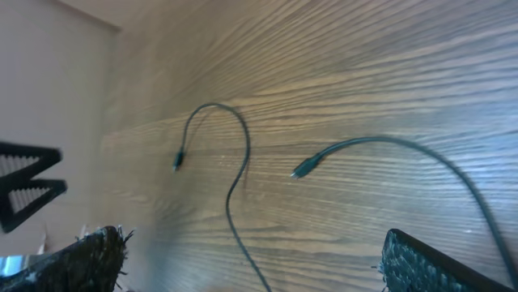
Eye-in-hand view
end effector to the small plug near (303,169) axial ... 16.6cm
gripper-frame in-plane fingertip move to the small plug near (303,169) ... right: 4.7cm / down: 6.6cm
